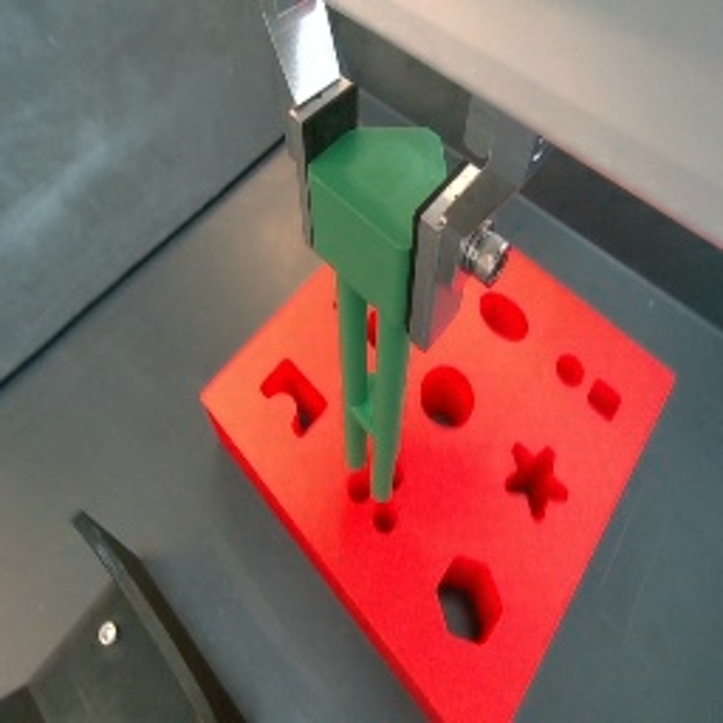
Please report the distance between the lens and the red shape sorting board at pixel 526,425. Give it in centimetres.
28.0
